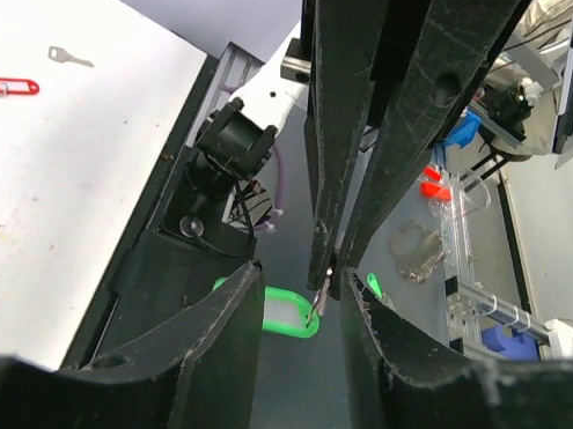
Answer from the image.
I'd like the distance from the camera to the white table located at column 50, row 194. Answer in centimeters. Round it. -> 50
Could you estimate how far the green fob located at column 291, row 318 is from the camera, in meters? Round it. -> 0.17
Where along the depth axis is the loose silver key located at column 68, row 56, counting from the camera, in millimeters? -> 607
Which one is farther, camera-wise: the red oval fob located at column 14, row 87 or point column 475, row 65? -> red oval fob located at column 14, row 87
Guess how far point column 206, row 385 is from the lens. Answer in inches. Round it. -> 3
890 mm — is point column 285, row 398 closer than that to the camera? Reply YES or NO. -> YES
